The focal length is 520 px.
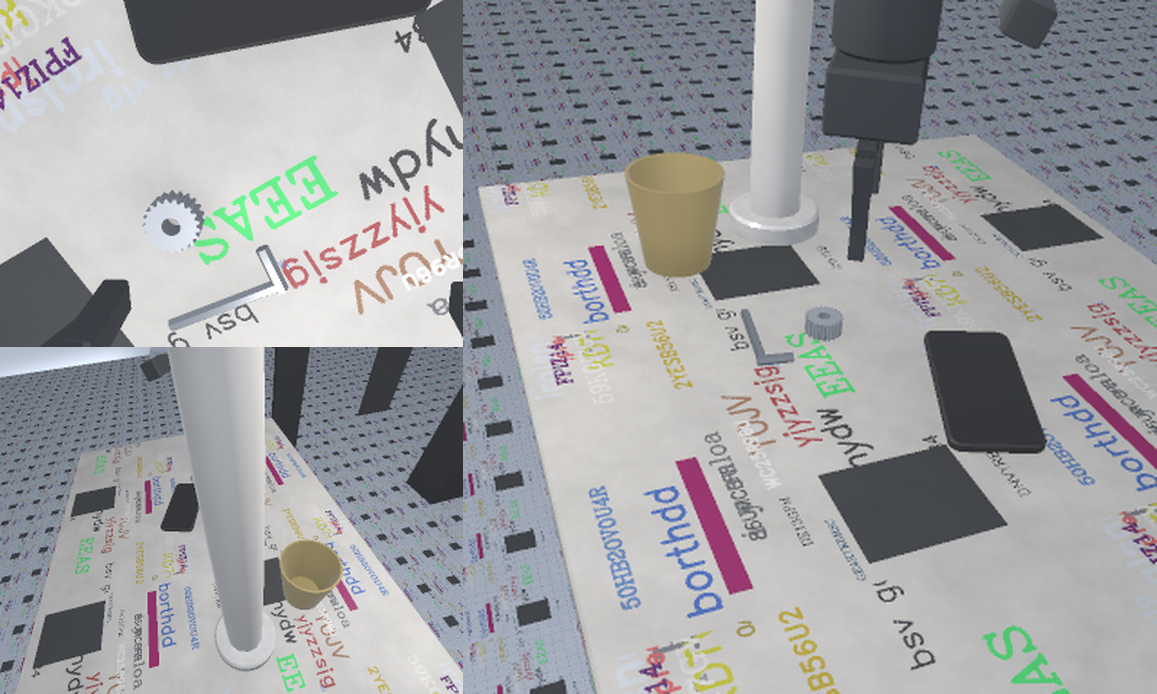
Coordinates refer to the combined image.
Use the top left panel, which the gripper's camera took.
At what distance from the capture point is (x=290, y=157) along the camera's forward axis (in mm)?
280

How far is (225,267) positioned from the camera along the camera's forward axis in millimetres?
304

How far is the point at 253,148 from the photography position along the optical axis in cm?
28.1

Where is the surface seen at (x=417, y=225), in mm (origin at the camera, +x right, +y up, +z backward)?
(105, -29, -283)

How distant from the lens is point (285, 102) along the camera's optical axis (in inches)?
10.71

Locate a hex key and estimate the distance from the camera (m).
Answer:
[241,297], 0.301 m

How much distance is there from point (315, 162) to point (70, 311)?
6.86 inches

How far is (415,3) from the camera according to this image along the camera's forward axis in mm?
243

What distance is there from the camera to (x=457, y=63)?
0.838 feet

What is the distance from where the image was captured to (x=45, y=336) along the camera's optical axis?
331 mm

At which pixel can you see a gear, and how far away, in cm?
[166, 229], 29.0 cm

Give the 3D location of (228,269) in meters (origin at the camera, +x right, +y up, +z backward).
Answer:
(-0.002, -0.057, -0.304)

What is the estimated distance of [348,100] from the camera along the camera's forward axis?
268 mm
